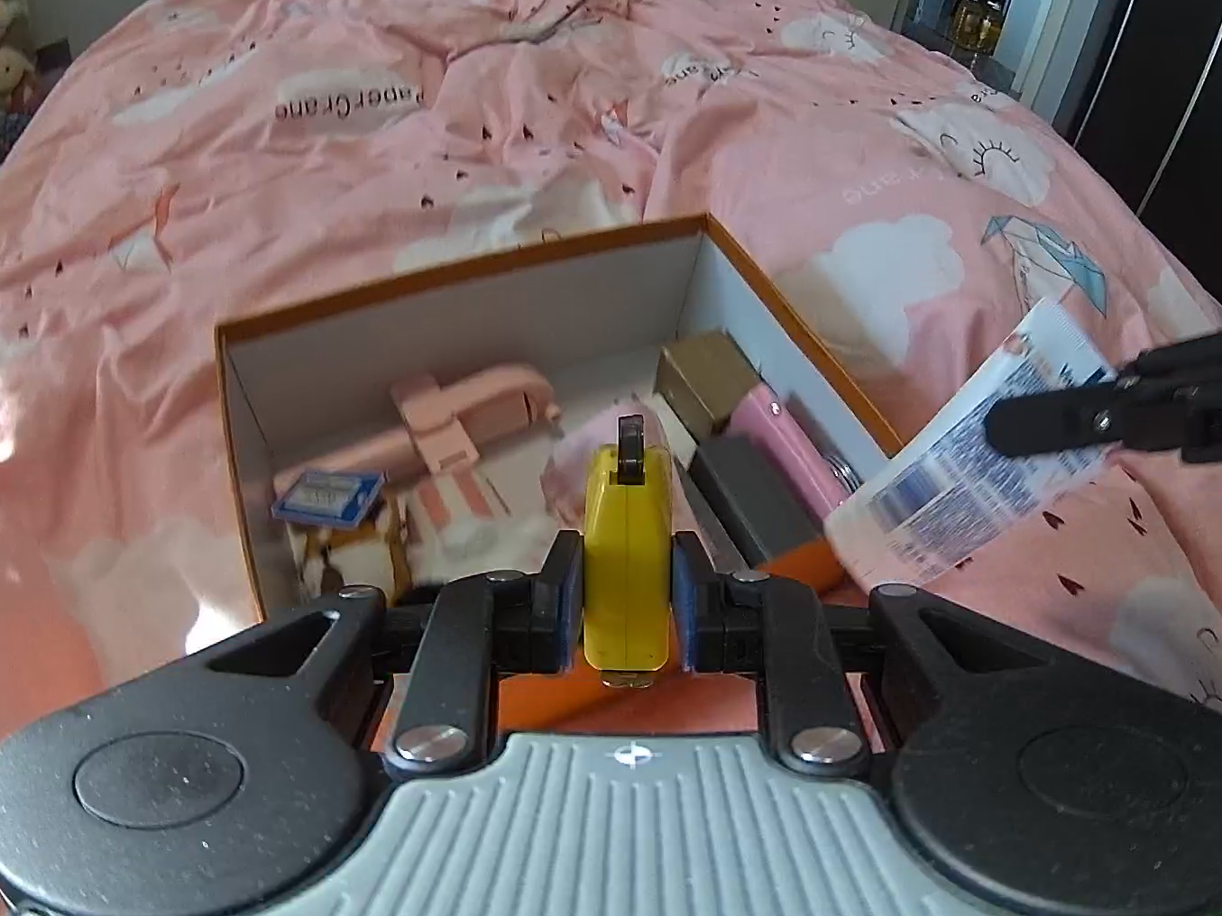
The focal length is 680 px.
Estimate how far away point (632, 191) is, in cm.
57.8
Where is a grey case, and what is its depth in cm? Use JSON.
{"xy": [755, 499], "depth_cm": 32.4}
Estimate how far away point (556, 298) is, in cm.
40.2
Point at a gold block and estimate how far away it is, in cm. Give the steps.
Pixel: (705, 372)
Edge pixels: (670, 407), (740, 349)
Size in pixels = √((740 − 670)² + (407 − 349)²) = 91 px
True size ≈ 5.6 cm
Distance from the camera = focal length × true size / size in pixels = 680 × 5.6 / 91 = 41.8 cm
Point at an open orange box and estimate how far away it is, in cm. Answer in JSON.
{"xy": [466, 291], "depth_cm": 36.3}
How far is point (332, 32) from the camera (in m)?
0.71
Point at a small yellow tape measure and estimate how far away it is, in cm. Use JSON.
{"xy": [626, 562], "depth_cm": 13.9}
